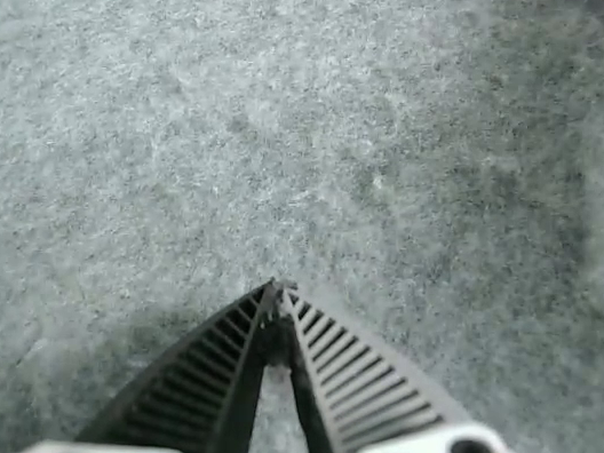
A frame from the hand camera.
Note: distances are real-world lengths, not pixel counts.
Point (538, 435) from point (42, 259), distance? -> ~177 mm
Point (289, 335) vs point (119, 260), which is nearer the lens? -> point (289, 335)
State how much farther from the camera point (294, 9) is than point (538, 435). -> ~89 mm
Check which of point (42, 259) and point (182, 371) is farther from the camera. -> point (42, 259)
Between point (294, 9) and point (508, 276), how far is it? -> ~153 mm
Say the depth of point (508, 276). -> ~172 mm
